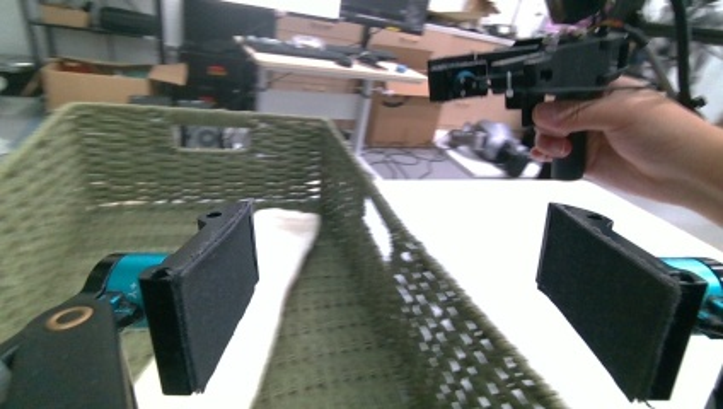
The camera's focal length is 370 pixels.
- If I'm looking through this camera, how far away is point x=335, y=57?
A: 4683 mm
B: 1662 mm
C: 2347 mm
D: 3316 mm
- B
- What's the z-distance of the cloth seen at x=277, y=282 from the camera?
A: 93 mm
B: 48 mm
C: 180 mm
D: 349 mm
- D
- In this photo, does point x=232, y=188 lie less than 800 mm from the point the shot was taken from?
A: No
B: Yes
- B
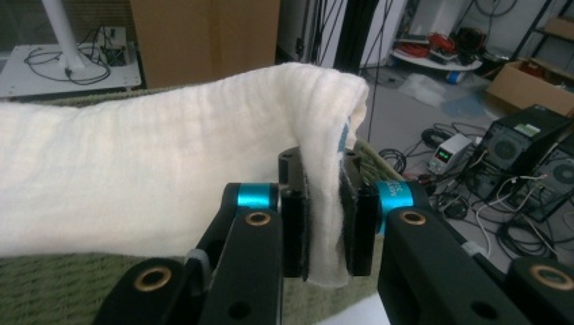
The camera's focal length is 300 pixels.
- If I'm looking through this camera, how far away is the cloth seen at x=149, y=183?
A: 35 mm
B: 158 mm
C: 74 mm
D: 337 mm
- B
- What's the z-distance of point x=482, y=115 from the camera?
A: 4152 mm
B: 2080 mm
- B
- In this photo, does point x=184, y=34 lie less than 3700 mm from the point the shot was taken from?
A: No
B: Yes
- B
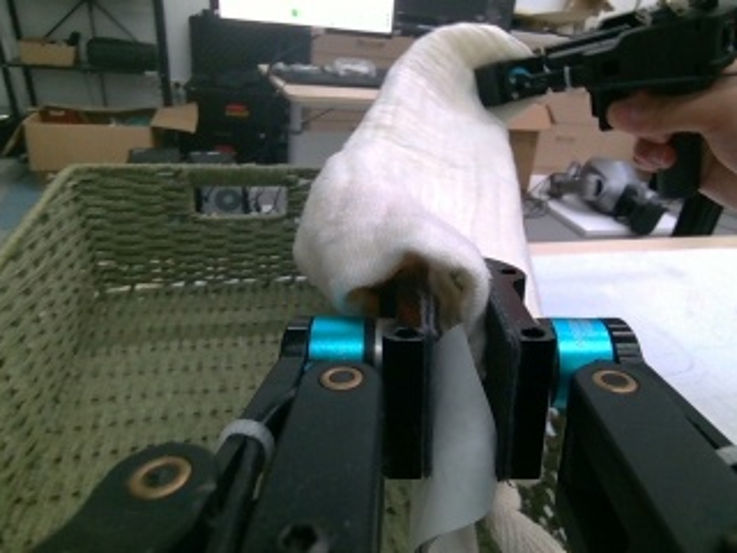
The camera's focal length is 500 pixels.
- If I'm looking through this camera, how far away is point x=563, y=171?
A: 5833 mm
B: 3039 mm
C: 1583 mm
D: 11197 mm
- B
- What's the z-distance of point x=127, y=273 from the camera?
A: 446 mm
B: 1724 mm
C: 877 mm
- A
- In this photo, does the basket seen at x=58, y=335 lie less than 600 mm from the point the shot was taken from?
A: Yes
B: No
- A
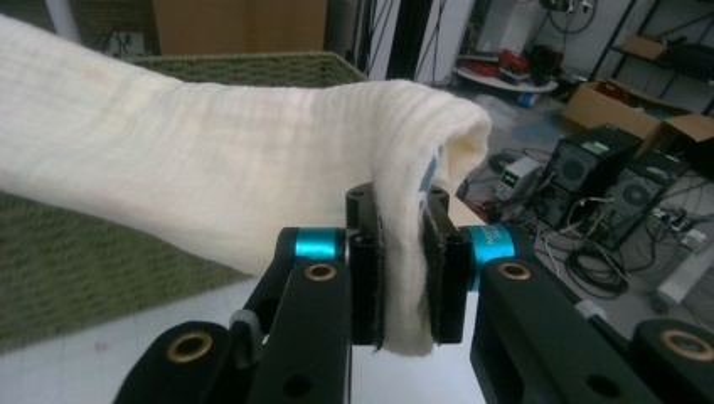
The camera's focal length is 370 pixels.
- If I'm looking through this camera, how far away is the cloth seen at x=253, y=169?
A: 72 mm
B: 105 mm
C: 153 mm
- C
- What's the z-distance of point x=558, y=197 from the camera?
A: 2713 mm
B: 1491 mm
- B
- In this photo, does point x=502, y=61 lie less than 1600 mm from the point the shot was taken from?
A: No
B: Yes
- A
